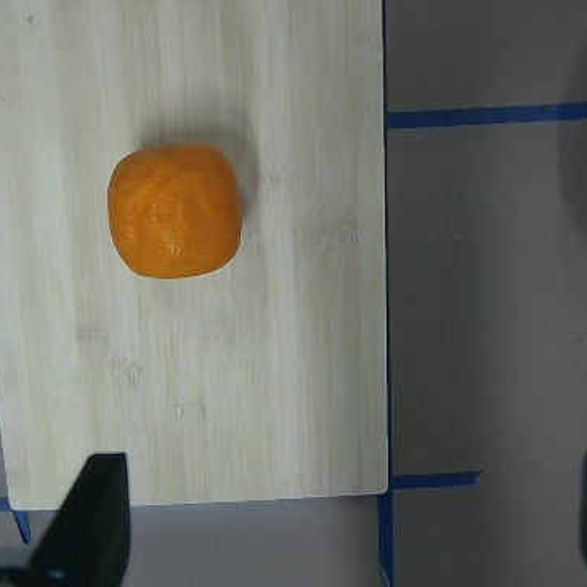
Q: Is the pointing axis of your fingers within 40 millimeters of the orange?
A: No
